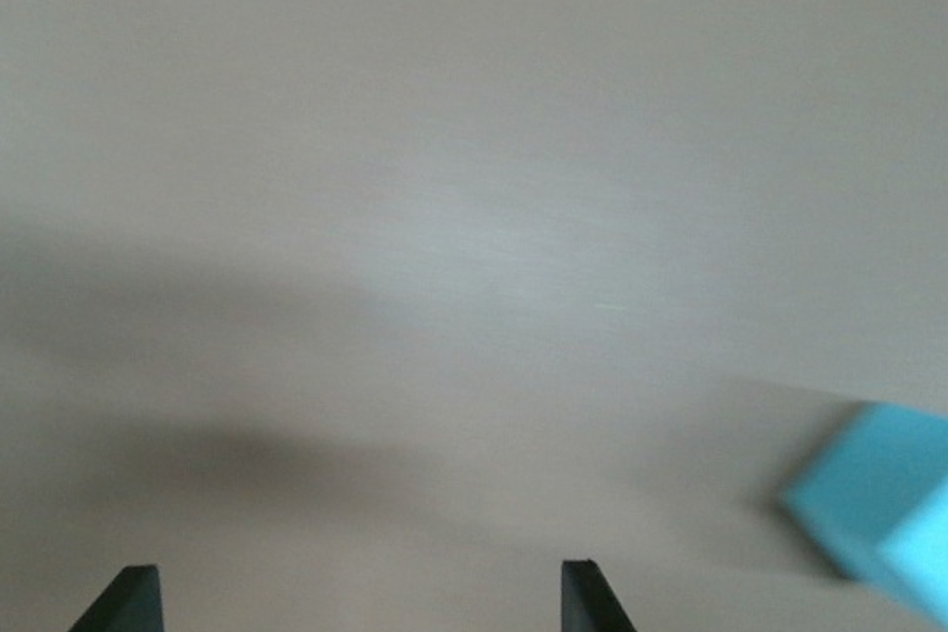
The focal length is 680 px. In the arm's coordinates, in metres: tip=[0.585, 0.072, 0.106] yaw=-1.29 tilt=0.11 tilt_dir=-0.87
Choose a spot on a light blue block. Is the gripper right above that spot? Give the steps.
Light blue block: at (882, 497)
Where the gripper would land: (350, 453)
Error right in the image ≈ 0.202 m
Error up in the image ≈ -0.018 m
Image right, in the arm's axes = (cos(yaw), sin(yaw)) = (cos(-1.29), sin(-1.29)) = (0.277, -0.961)
Image up, in the arm's axes = (-sin(yaw), cos(yaw)) = (0.961, 0.277)
Move = error right × image right + error up × image up = 0.202 × (0.277, -0.961) + (-0.018) × (0.961, 0.277) = (0.039, -0.199) m
New position = tip + move = (0.585, 0.072) + (0.039, -0.199) = (0.624, -0.127) m
Distance to move = √(0.039² + (-0.199)²) = 0.203 m
Lined up (within 0.02 m)? 0.203 ≥ 0.02, so no
